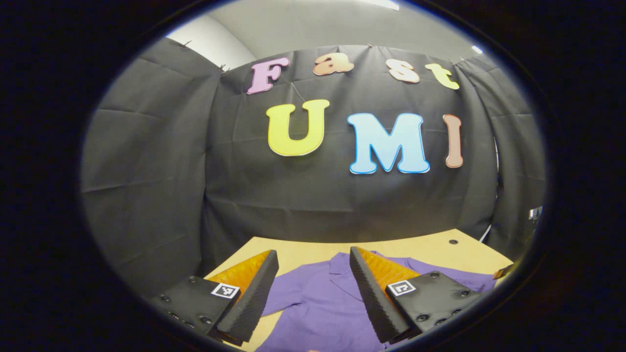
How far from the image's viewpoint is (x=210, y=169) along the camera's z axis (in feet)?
1.254

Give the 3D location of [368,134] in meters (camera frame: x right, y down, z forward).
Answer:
(0.107, -0.098, 0.280)

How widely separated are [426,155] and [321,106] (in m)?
0.254

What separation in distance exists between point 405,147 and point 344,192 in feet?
0.527

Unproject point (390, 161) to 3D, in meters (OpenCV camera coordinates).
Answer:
(0.146, -0.038, 0.270)

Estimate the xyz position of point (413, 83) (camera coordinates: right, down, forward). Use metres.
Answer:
(0.253, -0.271, 0.257)

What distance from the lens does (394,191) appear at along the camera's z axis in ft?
0.890

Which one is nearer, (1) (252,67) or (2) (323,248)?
(2) (323,248)

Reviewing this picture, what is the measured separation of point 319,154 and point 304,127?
0.078m

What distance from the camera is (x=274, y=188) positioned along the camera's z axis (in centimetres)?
33.4

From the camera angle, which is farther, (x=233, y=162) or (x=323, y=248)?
(x=233, y=162)

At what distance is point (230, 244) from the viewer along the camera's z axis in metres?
0.376

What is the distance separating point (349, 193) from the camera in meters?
0.294

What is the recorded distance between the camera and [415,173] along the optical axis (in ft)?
0.856

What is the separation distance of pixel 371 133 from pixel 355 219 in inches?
7.66

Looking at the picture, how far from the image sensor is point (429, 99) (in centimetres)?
24.9

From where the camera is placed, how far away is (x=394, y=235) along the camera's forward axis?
0.275 metres

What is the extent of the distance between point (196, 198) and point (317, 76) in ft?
1.659

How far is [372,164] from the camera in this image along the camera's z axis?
0.907 ft

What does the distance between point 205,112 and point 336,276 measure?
0.585 meters

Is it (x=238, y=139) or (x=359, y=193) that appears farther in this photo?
(x=238, y=139)
